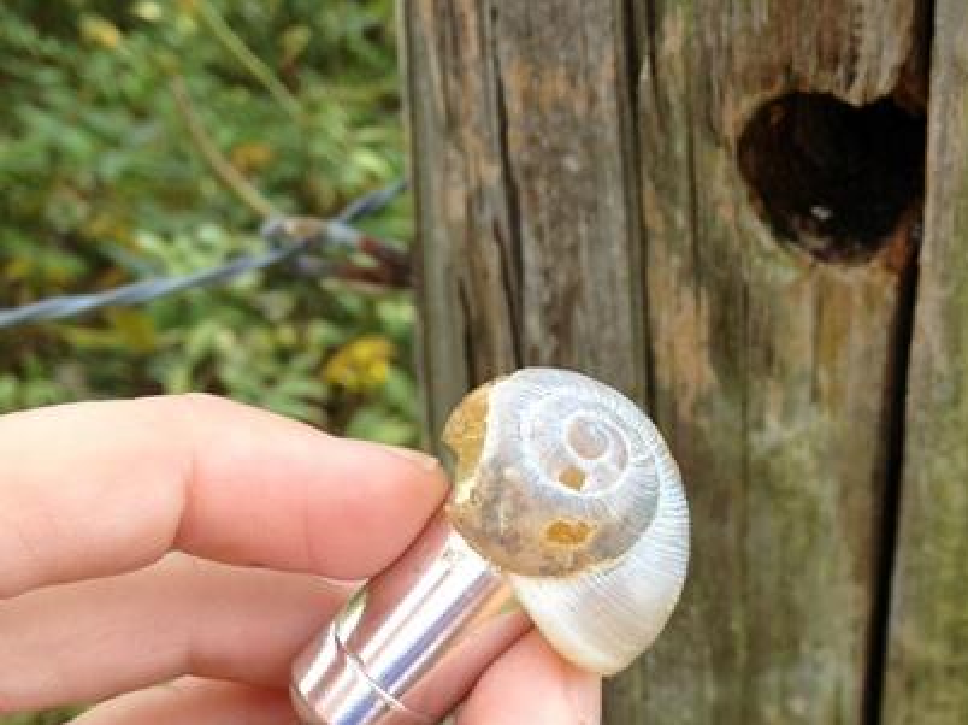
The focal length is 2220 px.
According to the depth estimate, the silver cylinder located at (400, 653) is 23.1 cm from the camera.
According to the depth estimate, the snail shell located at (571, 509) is 21.9 cm from the camera.
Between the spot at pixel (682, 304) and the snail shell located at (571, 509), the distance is 2.9 cm.
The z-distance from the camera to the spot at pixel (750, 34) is 21.6 cm.
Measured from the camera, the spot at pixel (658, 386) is 24.1 cm away.
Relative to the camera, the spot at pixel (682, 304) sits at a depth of 23.3 cm.
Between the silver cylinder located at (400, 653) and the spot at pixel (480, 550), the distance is 1.5 cm.
